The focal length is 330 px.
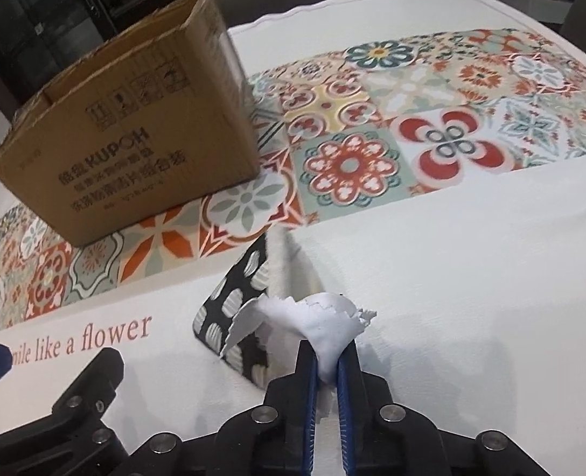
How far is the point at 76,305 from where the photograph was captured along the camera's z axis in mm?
285

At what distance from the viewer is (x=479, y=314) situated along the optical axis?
175mm

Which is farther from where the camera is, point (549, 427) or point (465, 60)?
point (465, 60)

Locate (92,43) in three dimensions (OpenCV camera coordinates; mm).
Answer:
(-1118, -1072, 1341)

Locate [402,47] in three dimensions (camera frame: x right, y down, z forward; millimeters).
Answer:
(140, -261, 379)

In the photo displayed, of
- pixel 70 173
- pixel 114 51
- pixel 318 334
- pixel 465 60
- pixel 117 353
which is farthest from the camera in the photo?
pixel 465 60

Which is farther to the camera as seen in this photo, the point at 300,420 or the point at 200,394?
the point at 200,394

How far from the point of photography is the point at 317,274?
223mm

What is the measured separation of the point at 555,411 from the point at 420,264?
0.431 feet

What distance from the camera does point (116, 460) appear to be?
0.078 m

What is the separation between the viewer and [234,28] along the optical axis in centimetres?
60.5

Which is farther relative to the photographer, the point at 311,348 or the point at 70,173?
the point at 70,173

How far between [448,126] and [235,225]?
0.690ft

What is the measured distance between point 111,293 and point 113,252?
0.161ft

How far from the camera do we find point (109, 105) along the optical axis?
0.204 m

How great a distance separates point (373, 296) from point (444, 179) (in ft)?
0.370

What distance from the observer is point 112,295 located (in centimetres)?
27.4

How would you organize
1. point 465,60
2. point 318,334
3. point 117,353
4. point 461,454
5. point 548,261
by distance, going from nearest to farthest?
point 461,454
point 318,334
point 117,353
point 548,261
point 465,60

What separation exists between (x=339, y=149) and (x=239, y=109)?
94 millimetres

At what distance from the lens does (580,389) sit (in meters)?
0.126

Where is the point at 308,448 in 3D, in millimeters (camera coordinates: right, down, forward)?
(3, 51, 69)

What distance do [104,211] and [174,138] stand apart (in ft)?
0.380

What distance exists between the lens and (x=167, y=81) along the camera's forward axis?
7.89 inches
